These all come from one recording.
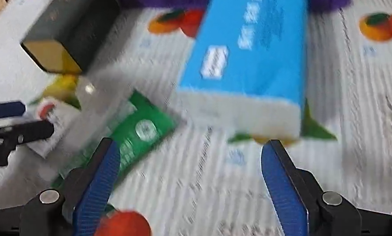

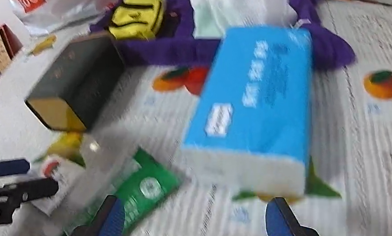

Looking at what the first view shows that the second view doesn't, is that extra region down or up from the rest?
Down.
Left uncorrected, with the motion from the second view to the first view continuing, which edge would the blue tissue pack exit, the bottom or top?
Top.
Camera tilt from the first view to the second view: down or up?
Up.
